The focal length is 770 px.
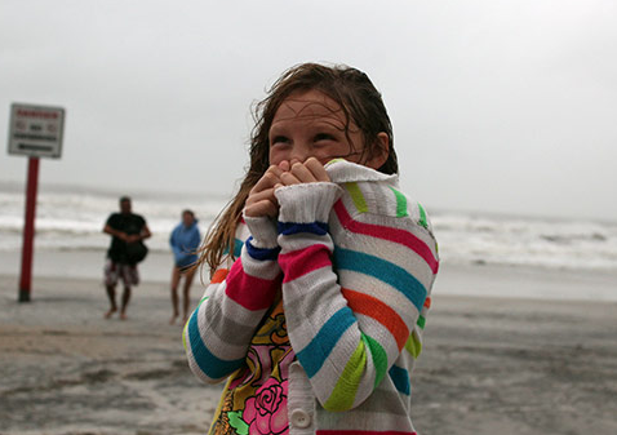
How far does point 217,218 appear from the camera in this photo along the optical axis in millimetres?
1978

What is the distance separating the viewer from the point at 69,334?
27.0 feet

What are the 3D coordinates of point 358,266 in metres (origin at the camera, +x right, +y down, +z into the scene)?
(0.10, 0.09, 1.50)

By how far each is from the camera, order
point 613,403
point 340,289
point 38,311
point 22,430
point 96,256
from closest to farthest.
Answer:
1. point 340,289
2. point 22,430
3. point 613,403
4. point 38,311
5. point 96,256

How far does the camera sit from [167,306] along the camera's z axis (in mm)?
11861

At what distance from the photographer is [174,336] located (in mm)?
8751

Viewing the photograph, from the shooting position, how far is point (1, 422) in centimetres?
469

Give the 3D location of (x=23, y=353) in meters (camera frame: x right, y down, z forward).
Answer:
(-2.60, 1.24, 6.94)

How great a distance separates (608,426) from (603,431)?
169 millimetres

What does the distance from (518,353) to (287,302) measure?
757 cm

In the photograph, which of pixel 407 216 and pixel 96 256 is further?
pixel 96 256

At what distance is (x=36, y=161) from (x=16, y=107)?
842 millimetres

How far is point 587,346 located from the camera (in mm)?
9365

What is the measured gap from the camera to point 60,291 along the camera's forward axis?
12.8 meters

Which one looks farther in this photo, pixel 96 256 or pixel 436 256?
pixel 96 256

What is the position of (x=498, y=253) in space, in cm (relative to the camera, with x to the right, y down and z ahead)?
(762, 145, 3129)

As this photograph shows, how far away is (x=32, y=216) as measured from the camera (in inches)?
442

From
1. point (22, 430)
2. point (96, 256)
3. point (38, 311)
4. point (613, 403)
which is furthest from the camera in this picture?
point (96, 256)

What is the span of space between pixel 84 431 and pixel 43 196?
4399cm

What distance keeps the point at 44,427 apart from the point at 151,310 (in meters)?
6.68

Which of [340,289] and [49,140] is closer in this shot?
[340,289]

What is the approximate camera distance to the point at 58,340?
25.6 feet

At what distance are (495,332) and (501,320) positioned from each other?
1.49 metres
